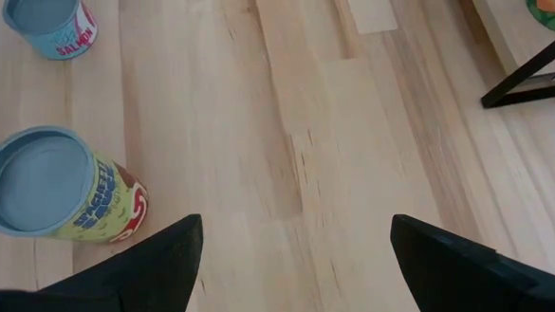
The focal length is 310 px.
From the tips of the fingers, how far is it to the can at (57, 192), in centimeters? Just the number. 14.9
